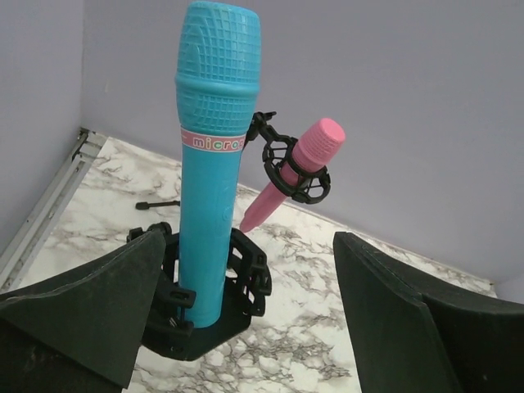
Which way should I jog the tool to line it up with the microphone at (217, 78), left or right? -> left
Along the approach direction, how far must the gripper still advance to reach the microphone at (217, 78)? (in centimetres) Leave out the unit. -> 6.2
